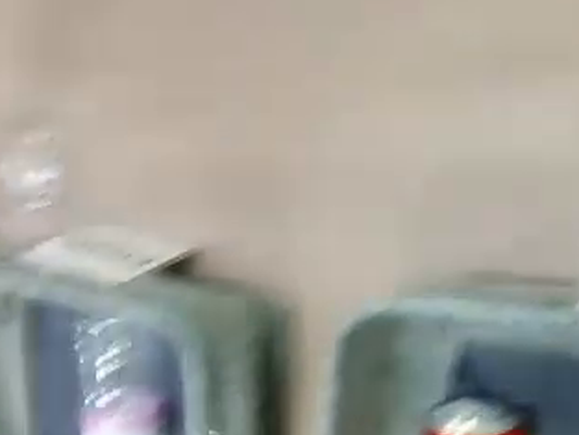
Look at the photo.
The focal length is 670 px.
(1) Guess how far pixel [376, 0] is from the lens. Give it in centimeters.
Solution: 41.0 centimeters
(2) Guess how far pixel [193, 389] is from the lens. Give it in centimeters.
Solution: 35.9 centimeters
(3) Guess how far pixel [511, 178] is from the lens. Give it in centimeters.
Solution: 36.0 centimeters
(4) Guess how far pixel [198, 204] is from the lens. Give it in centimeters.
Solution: 47.9 centimeters
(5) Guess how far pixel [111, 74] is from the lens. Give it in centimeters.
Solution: 53.9 centimeters
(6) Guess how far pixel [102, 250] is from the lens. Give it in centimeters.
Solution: 47.2 centimeters
